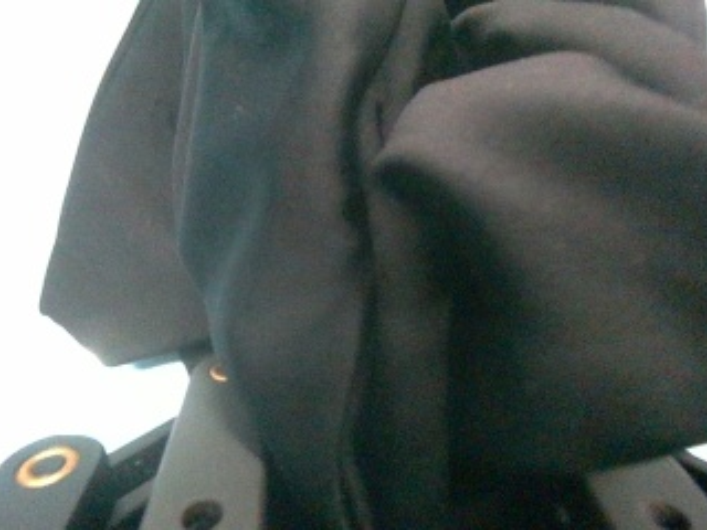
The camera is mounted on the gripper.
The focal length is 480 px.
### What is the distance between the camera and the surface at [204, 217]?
Depth: 7.3 cm.

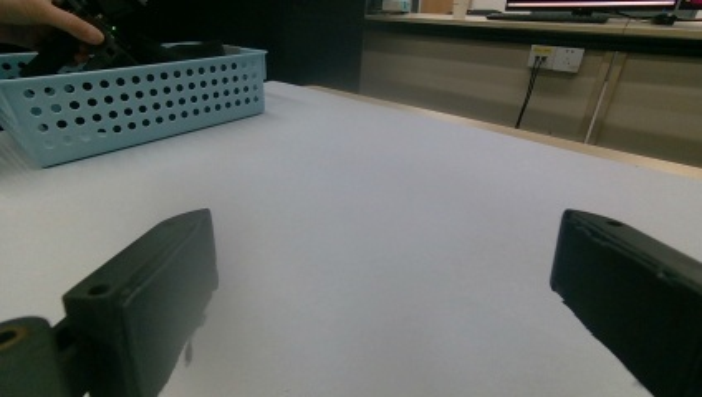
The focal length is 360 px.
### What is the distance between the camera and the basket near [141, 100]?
Depth: 38.5 cm.

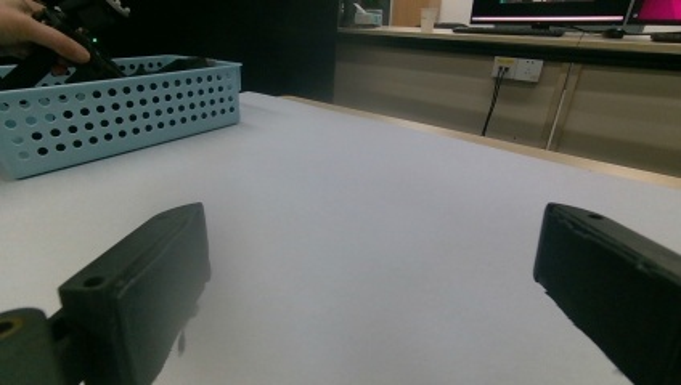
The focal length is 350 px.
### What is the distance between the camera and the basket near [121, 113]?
Depth: 38.4 cm.

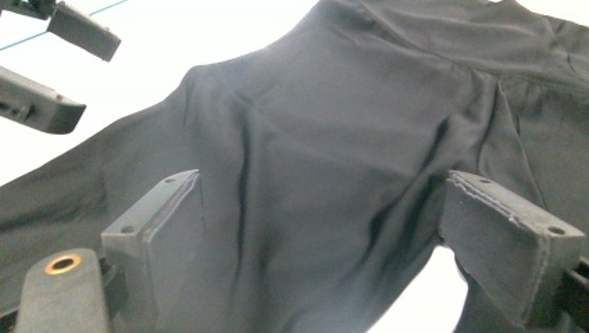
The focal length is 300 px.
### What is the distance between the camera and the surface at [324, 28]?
Depth: 28.1 cm.

